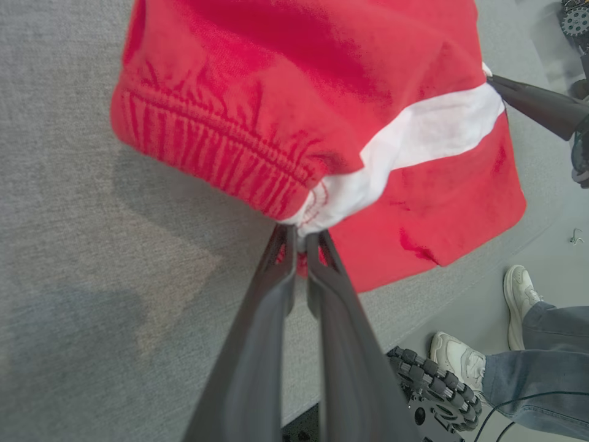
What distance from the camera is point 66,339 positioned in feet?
0.341

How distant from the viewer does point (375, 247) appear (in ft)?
0.518

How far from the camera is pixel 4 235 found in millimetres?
95

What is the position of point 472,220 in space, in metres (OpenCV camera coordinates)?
(0.109, -0.001, 0.185)

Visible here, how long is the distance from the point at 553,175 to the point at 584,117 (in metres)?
0.230

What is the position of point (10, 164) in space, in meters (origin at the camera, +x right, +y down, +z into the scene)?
(-0.098, -0.020, 0.097)

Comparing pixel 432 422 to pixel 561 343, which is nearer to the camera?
pixel 432 422

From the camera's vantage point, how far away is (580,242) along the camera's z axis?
1304mm

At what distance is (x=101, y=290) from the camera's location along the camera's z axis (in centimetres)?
11.0

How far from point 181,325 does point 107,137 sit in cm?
8.3

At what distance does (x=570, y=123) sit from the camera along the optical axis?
0.681 ft

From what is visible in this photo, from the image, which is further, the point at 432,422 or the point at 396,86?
the point at 432,422

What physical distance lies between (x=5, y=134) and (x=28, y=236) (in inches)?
1.43

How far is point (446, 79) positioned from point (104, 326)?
177mm

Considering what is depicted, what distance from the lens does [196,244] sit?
13.0cm

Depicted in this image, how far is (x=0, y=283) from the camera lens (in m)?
0.094

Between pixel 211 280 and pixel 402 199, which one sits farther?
pixel 402 199
